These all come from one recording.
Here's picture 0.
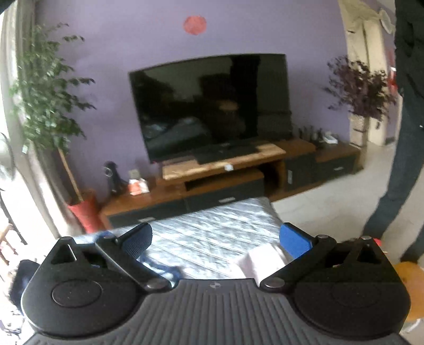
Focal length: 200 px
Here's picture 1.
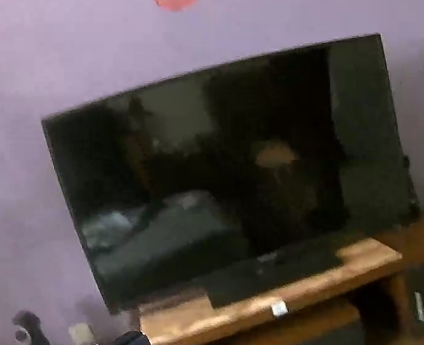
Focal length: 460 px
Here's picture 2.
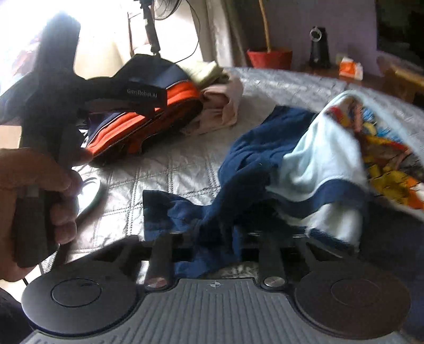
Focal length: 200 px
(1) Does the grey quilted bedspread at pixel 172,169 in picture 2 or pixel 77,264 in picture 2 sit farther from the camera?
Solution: That's the grey quilted bedspread at pixel 172,169 in picture 2.
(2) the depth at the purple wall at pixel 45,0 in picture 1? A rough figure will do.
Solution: I'd say 5 ft.
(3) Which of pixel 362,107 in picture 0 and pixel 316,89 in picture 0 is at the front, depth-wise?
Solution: It looks like pixel 362,107 in picture 0 is nearer.
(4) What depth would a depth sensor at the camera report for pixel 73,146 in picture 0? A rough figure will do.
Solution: 4 ft, roughly.
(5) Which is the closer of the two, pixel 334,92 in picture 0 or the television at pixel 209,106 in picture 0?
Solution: The television at pixel 209,106 in picture 0 is nearer.
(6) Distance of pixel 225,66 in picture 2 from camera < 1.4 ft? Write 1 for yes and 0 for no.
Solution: 0
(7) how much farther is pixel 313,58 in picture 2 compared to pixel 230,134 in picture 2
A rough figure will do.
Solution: It's 2 ft deeper.
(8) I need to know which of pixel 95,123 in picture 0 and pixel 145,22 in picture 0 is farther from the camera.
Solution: Pixel 95,123 in picture 0 is further away.
